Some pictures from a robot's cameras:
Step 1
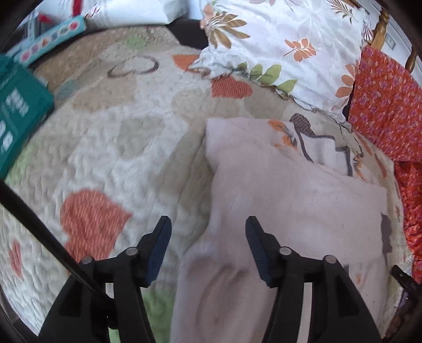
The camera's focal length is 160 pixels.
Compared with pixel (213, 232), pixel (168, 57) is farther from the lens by 0.15 metres.
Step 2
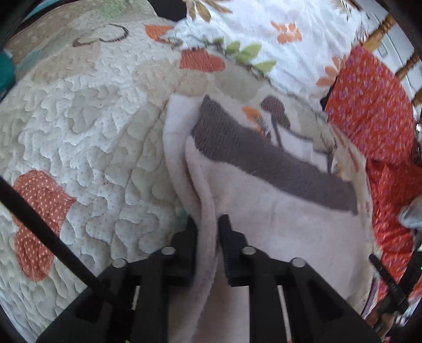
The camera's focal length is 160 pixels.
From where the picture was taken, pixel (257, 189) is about 0.15 metres away.
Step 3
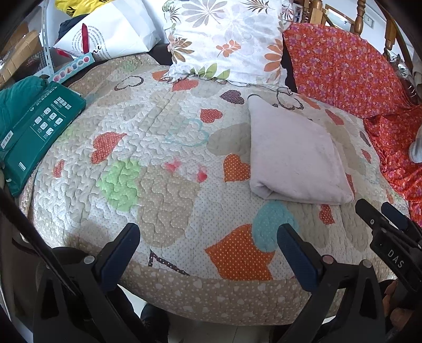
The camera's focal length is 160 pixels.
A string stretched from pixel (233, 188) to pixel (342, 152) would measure 0.37 metres.
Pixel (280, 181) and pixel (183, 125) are 0.24 metres apart.
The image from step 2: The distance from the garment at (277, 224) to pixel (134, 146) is 0.15 metres.
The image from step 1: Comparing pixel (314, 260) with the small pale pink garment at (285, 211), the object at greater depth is the small pale pink garment at (285, 211).
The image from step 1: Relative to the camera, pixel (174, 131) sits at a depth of 0.19 metres.
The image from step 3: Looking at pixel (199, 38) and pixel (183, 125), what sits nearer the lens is pixel (183, 125).
